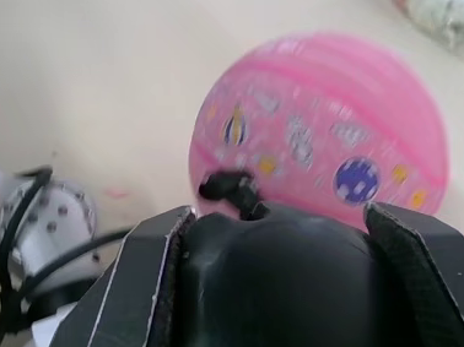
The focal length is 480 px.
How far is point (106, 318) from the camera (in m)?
0.06
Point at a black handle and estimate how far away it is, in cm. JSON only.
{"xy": [278, 329], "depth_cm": 6.7}
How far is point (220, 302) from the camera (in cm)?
6.9
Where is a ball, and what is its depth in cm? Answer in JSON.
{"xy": [333, 134], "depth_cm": 26.8}
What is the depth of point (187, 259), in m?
0.08
